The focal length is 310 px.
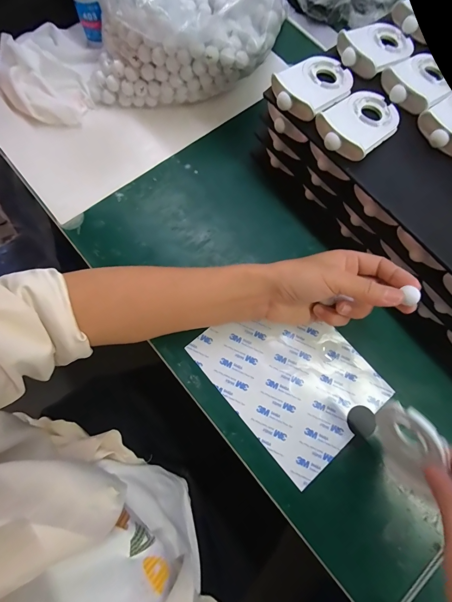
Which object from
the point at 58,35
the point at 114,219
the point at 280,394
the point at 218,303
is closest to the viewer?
the point at 218,303

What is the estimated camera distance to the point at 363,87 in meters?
0.312

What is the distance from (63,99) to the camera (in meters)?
0.370

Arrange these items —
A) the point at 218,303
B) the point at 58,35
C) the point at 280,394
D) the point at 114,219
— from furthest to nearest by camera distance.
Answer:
the point at 58,35 > the point at 114,219 > the point at 280,394 > the point at 218,303

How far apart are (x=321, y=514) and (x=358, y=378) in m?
0.131

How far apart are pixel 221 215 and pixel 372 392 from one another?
0.257m

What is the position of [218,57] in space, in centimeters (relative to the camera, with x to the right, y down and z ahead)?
(-0.8, -26.7, 33.5)

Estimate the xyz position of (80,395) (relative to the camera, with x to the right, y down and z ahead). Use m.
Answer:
(-0.228, 0.148, 0.478)

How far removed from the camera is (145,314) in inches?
10.69

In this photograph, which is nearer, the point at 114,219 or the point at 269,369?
the point at 269,369

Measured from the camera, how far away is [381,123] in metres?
0.298

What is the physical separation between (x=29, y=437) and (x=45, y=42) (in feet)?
1.615

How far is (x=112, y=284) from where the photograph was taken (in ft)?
0.884

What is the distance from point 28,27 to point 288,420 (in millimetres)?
583

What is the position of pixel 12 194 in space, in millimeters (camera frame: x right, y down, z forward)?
(-458, -228, 656)

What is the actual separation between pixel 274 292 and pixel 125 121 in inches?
12.42

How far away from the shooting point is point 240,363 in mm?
316

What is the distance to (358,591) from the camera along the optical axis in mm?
268

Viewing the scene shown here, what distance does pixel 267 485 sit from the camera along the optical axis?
11.27 inches

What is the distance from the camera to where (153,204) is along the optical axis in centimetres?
36.3

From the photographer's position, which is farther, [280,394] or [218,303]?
[280,394]

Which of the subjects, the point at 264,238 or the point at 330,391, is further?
the point at 264,238

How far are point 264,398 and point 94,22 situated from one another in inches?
20.36
